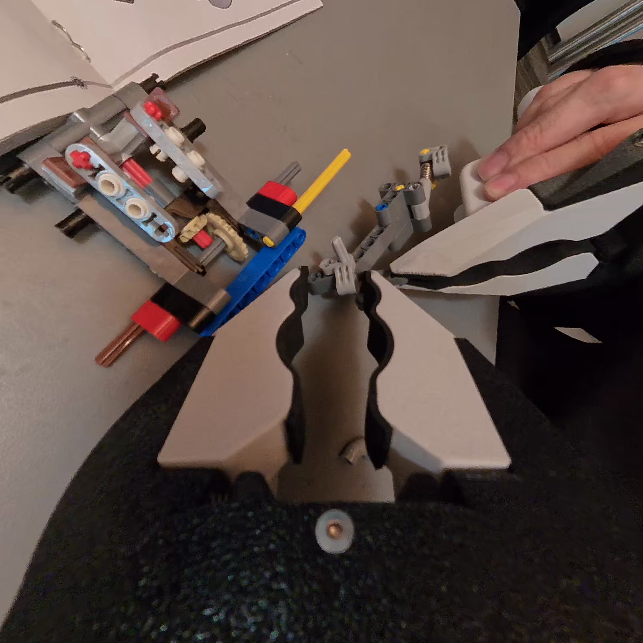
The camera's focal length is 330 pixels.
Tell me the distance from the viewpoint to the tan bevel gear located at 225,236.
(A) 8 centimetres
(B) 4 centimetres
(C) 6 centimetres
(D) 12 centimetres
(D) 12 centimetres
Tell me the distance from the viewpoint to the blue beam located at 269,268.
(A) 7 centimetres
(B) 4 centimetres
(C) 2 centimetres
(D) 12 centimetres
(D) 12 centimetres
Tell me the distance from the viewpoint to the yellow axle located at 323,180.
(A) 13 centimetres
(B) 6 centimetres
(A) 13 centimetres
